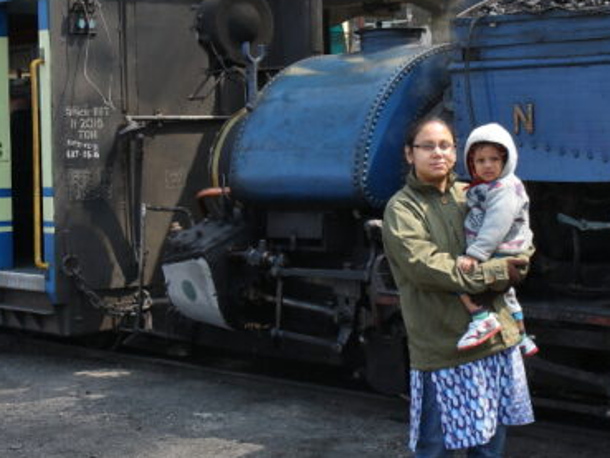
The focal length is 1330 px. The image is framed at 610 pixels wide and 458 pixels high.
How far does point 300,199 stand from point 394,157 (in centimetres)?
69

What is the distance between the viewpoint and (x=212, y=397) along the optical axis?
8329 mm

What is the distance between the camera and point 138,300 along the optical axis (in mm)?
9129

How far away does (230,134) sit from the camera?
8.89m

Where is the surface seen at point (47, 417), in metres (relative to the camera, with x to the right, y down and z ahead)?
(-1.54, 1.12, 7.96)

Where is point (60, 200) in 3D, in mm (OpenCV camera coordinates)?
(-1640, -188, 8911)

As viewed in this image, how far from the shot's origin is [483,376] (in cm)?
477

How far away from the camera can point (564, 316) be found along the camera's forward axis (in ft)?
20.6

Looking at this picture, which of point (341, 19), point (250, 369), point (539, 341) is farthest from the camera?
point (341, 19)

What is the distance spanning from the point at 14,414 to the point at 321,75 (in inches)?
110

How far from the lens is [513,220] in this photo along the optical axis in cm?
479

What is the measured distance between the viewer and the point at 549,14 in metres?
6.36

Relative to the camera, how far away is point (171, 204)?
9555mm

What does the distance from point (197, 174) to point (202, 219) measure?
0.82 meters

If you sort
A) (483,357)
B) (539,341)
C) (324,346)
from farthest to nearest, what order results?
(324,346) → (539,341) → (483,357)

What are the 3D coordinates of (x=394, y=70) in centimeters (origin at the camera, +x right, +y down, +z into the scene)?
(51, -91, 764)

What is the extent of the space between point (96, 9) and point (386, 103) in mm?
2570

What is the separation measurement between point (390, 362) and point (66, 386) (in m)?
2.44

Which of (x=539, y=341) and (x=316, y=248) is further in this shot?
(x=316, y=248)

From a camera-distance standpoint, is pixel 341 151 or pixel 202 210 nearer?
pixel 341 151

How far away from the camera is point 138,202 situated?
932 centimetres

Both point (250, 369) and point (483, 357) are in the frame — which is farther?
point (250, 369)

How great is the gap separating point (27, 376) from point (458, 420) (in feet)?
17.2
